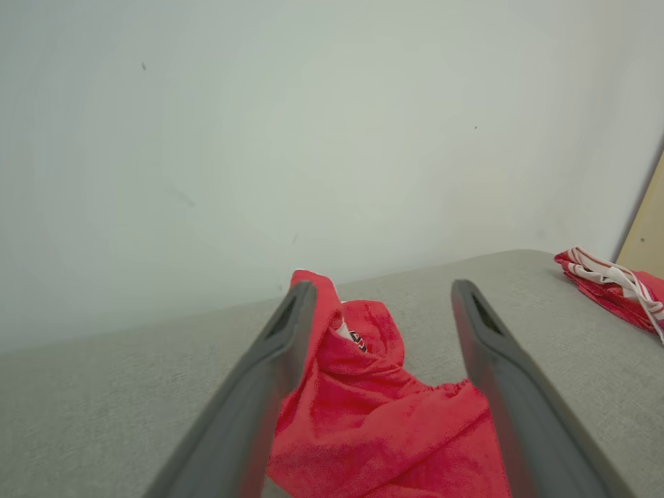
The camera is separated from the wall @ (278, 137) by 20.5 inches.
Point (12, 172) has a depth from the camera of 16.5 inches.
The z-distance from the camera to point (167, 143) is 18.5 inches.
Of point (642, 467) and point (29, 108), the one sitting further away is point (29, 108).
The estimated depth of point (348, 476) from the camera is 6.5 inches.
